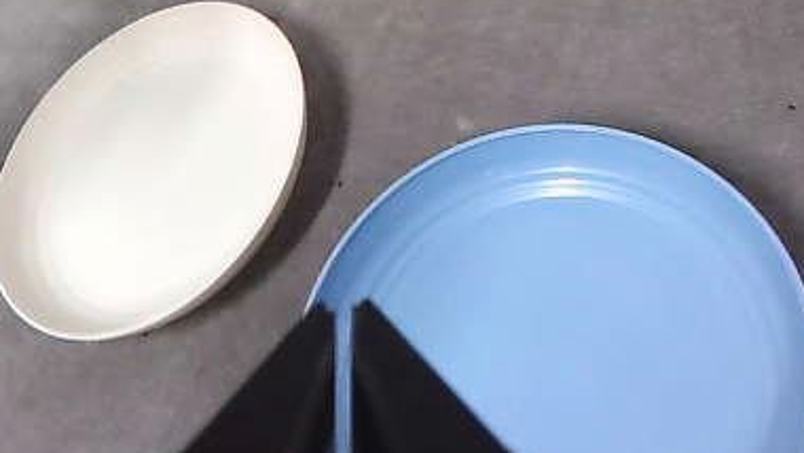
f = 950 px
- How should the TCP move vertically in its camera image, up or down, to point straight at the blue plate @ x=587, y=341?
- Down.
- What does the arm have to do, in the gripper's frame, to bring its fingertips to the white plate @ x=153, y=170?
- 103mm left, then 152mm down, then 374mm forward.
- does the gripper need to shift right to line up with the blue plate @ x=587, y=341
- Yes.
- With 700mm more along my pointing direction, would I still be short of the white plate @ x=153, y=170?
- No.
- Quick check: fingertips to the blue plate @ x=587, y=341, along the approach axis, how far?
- 206mm.
